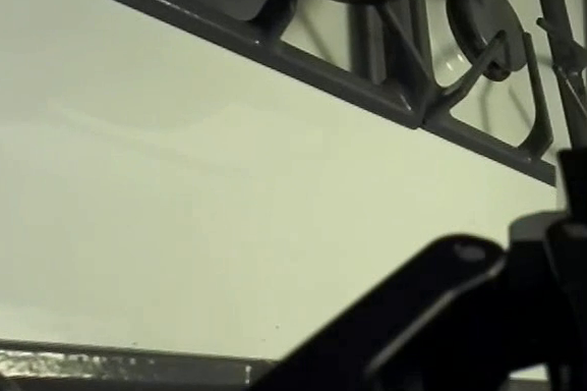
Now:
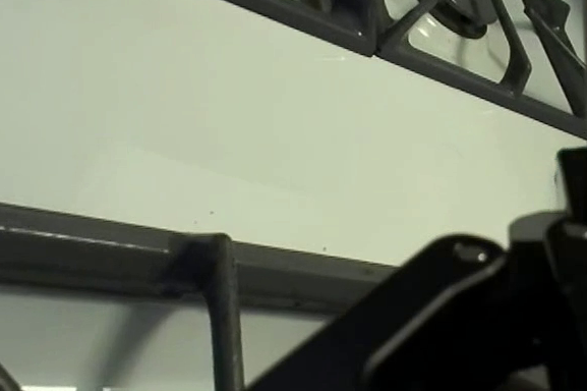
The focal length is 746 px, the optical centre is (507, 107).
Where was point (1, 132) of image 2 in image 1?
[112, 260]
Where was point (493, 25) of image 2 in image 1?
[520, 72]
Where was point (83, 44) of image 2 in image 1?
[179, 149]
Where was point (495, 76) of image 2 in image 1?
[517, 139]
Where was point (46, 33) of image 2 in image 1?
[149, 140]
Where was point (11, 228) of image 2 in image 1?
[126, 379]
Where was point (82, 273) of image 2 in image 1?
out of view
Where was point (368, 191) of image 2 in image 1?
hidden
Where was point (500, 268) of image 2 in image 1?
on the gripper
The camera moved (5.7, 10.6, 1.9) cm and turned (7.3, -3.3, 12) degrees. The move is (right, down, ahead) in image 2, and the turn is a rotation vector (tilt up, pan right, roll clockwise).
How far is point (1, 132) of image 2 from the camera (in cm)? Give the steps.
Match in image 1: (112, 260)
Lens distortion: small
Corrected for the turn = (112, 260) rotated by (-7.3, 3.3, -12) degrees = (201, 433)
Shift in y = 433 - 132 = 301 px
Pixels from centre = 433 - 107 = 326 px
Depth = (focal length × move down - pixels from centre × move ahead) / shift = (746 × 10.6 - 326 × 1.9) / 301 = (7907.6 - 619.4) / 301 = 7288.2 / 301 = 24.2 cm
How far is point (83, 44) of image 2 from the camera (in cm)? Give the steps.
Match in image 1: (179, 149)
Lens distortion: small
Corrected for the turn = (179, 149) rotated by (-7.3, 3.3, -12) degrees = (248, 306)
Shift in y = 306 - 44 = 262 px
Pixels from centre = 306 - 107 = 199 px
Depth = (focal length × move down - pixels from centre × move ahead) / shift = (746 × 10.6 - 199 × 1.9) / 262 = (7907.6 - 378.1) / 262 = 7529.5 / 262 = 28.7 cm
